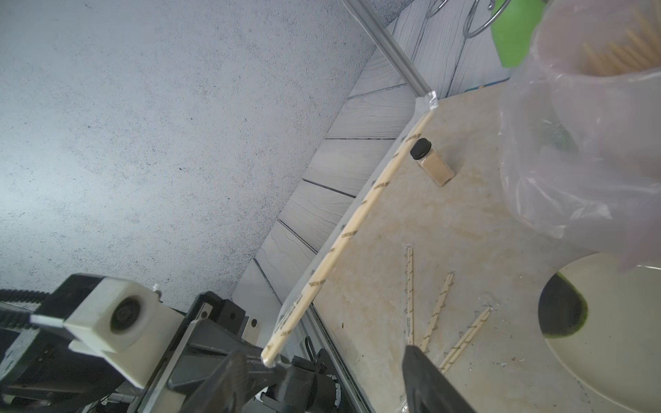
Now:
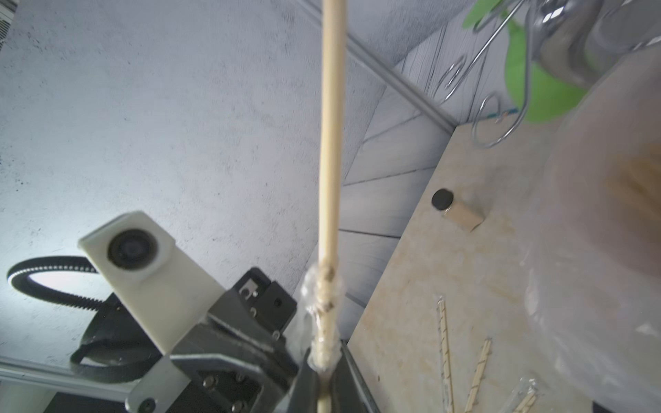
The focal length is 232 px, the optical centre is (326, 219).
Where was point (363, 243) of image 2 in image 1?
[337, 202]
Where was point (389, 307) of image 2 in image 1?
[358, 261]
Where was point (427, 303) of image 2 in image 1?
[396, 251]
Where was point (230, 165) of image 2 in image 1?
[208, 90]
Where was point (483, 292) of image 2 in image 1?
[449, 235]
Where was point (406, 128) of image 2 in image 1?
[390, 94]
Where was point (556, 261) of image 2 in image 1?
[534, 115]
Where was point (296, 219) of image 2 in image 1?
[274, 164]
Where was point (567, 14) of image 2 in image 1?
out of view
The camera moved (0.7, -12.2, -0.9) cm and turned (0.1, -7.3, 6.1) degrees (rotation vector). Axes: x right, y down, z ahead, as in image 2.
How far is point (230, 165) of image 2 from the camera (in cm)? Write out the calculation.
In image 1: (208, 90)
Lens distortion: small, but non-square pixels can throw off triangulation
Estimated depth ≈ 56.1 cm
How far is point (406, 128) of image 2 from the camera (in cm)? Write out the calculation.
In image 1: (390, 94)
Lens distortion: small, but non-square pixels can throw off triangulation
Estimated depth ≈ 67.1 cm
